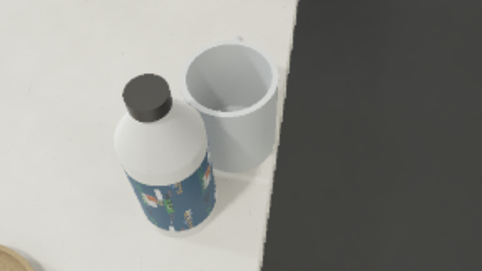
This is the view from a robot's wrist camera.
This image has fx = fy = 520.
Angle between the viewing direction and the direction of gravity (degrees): 33
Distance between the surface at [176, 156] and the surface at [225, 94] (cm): 16.0
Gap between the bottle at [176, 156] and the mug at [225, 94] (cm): 1.0
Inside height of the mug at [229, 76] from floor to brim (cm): 8.9
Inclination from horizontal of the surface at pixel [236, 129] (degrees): 89
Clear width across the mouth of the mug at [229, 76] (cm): 7.1
